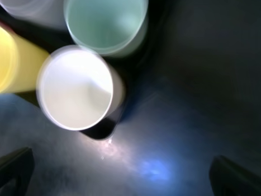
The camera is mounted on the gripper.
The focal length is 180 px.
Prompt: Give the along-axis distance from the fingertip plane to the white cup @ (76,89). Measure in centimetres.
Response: 11.7 cm.

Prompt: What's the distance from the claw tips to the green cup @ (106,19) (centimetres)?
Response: 17.9 cm.

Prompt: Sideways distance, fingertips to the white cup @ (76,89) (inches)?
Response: Left: 2.1 in.

